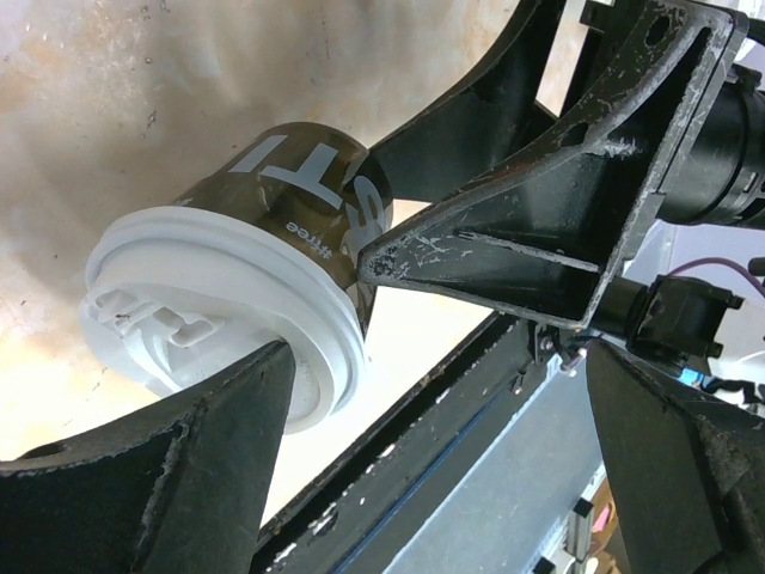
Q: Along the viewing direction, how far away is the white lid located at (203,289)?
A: Somewhere near 13.0 cm.
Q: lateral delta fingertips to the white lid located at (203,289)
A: I'd say 5.9 cm left.
